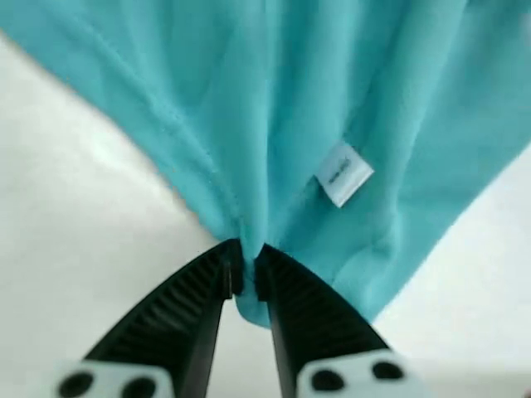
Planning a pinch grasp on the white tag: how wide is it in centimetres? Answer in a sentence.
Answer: I'd put it at 1.7 cm.
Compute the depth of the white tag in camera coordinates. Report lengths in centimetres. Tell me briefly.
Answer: Somewhere near 12.9 cm.
